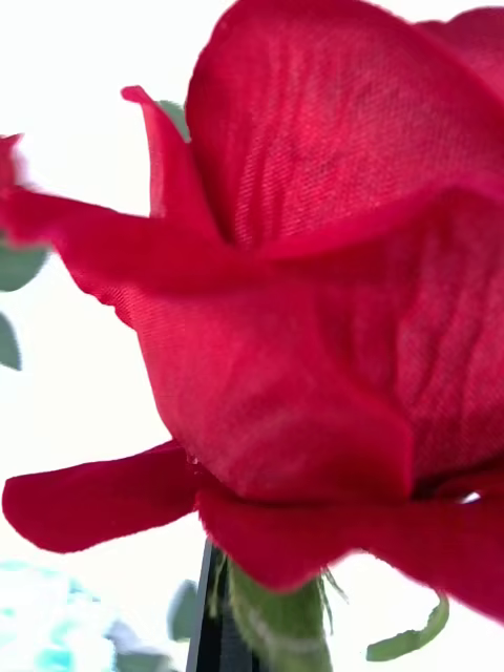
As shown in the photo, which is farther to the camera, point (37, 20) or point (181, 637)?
point (181, 637)

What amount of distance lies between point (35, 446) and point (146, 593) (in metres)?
0.153

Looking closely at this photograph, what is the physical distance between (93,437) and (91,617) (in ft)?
0.523

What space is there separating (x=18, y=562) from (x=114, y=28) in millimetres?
419

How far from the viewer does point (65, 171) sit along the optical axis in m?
0.299

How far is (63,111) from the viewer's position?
0.294 meters

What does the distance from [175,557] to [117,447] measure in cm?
10.3

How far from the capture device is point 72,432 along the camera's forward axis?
1.064ft

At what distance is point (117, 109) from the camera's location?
0.293 meters

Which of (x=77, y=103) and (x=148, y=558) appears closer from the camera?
(x=77, y=103)

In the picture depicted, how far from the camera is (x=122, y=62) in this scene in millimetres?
289

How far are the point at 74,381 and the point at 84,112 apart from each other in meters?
0.198

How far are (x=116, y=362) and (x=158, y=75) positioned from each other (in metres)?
0.210

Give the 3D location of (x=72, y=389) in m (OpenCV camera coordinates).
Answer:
(-0.135, 0.040, 0.320)

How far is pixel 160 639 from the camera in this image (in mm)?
345

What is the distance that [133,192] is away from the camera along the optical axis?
300mm

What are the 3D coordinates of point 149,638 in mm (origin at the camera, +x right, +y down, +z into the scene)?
(-82, 255, 345)

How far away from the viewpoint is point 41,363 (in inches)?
12.51

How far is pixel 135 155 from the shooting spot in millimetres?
297

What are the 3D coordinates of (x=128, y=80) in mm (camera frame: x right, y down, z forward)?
(-84, -183, 290)
